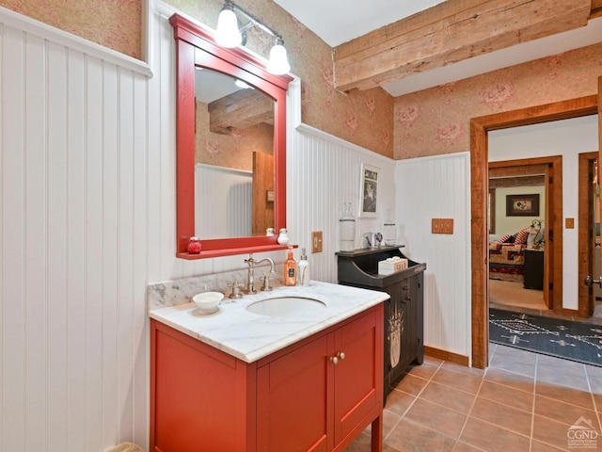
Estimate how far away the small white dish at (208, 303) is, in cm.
121.5
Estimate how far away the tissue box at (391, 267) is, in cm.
221.5
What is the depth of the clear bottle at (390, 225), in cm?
285.4
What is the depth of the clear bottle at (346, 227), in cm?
229.9
